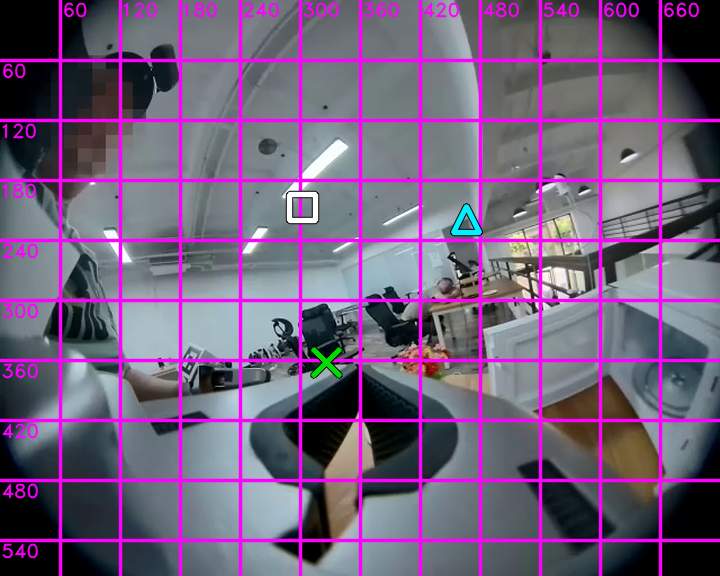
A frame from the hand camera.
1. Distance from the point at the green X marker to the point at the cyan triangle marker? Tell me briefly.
Around 5.19 m, point to point.
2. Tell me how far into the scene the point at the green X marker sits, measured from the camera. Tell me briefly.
It's 1.70 m away.
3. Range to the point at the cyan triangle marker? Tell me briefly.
It's 4.38 m away.
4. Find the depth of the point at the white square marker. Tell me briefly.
3.99 m from the camera.
